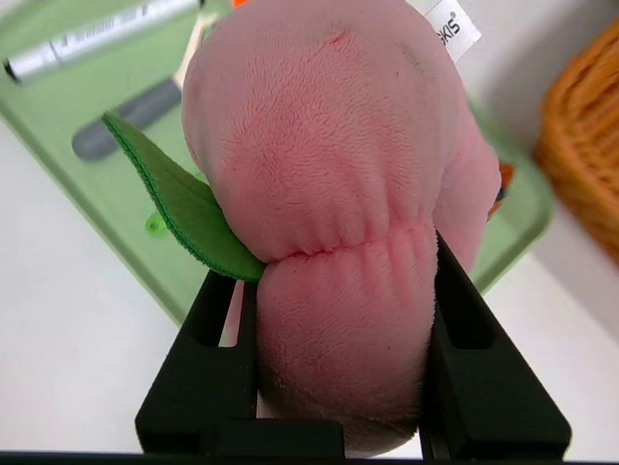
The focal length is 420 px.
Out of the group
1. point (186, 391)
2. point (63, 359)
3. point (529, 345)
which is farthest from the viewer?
point (529, 345)

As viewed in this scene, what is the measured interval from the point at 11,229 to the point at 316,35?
29.1 cm

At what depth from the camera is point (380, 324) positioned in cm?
8.2

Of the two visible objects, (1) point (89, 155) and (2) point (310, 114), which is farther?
(1) point (89, 155)

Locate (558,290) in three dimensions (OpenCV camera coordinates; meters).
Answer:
(0.188, 0.044, 0.325)

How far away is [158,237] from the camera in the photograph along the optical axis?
0.295 m

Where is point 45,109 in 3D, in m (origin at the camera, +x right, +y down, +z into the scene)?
(-0.191, -0.089, 0.294)

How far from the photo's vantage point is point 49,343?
272mm

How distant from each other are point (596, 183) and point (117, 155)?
306mm

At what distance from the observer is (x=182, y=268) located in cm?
29.4

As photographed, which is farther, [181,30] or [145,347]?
[181,30]

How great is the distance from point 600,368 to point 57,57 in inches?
18.02

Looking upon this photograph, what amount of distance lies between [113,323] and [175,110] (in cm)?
15.9

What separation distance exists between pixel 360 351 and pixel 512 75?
1.141ft

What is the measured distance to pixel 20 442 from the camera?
25.9 cm

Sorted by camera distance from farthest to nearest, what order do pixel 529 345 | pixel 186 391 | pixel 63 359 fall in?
pixel 529 345 > pixel 63 359 > pixel 186 391

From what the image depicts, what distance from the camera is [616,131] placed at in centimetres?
33.8

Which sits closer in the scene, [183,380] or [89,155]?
[183,380]

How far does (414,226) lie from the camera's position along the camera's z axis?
87mm

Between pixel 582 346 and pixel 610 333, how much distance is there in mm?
25

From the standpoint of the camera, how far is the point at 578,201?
292 millimetres

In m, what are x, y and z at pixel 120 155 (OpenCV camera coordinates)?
(-0.136, -0.055, 0.297)

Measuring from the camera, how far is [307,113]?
7.8 cm
